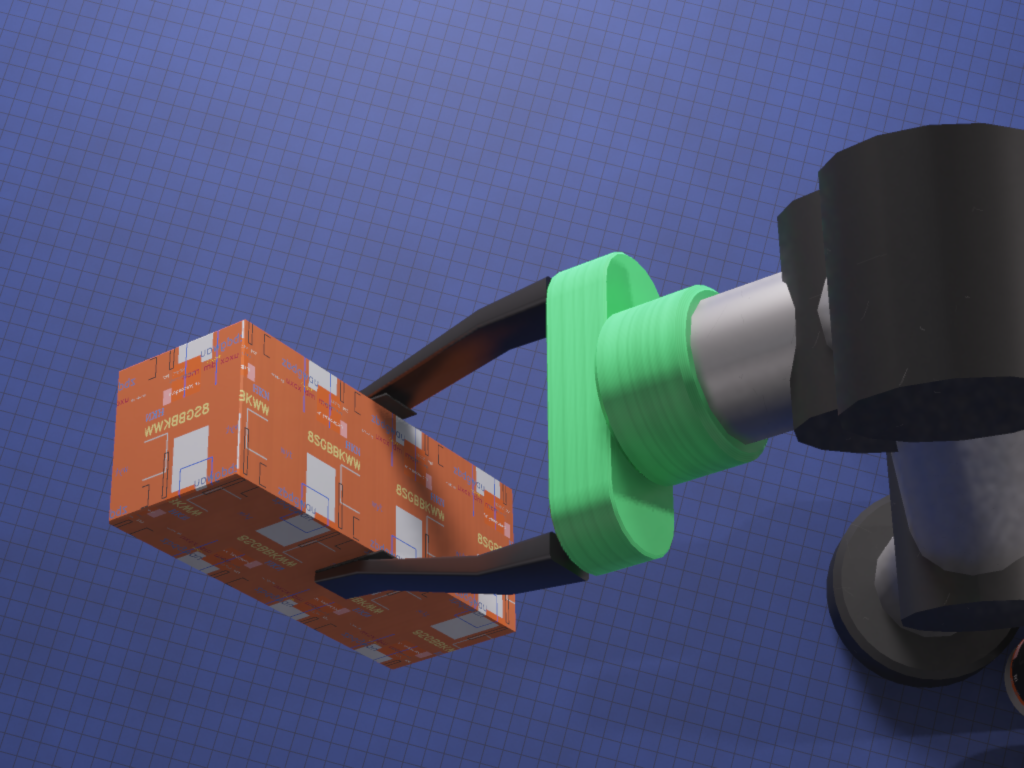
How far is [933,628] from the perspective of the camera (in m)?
1.177

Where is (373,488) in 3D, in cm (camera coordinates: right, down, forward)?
(-5.9, 4.5, 103.3)

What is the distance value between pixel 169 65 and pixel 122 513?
1.568ft

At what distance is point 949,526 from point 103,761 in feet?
1.638

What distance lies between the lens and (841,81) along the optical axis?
1400mm

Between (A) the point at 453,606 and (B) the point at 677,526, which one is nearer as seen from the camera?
(A) the point at 453,606

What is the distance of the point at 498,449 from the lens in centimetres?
133.7

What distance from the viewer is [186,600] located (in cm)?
131.2

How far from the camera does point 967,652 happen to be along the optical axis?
1271mm

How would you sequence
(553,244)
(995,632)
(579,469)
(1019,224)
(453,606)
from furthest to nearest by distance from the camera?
(553,244) > (995,632) > (453,606) > (579,469) > (1019,224)

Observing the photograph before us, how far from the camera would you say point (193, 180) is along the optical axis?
1.381m

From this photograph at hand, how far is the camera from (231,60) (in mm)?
1402

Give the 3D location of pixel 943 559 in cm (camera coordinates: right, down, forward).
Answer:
(19.6, 8.0, 110.1)

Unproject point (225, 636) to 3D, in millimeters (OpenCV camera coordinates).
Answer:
(-155, 136, 1307)

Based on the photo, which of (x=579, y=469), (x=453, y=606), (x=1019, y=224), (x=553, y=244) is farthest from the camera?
(x=553, y=244)

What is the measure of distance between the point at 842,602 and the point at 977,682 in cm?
9.1

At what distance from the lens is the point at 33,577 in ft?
4.315

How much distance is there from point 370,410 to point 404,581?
8.3 centimetres

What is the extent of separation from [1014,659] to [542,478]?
0.271 metres

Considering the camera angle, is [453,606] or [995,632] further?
[995,632]

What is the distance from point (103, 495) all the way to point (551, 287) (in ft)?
1.374

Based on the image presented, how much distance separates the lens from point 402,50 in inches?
55.28
